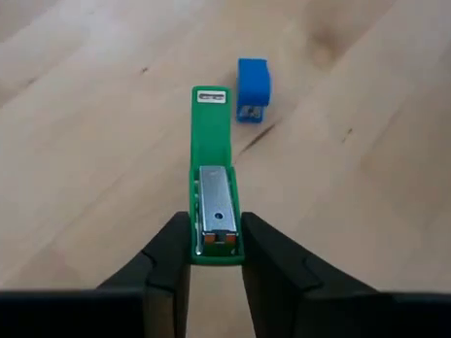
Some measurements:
- What width must the gripper clear to close on the smaller blue stapler? Answer in a sentence.
- The real width of the smaller blue stapler is roughly 0.017 m.
- I'm curious how long the smaller blue stapler is. Answer in a sentence.
- A ruler laid along the smaller blue stapler would read about 0.037 m.
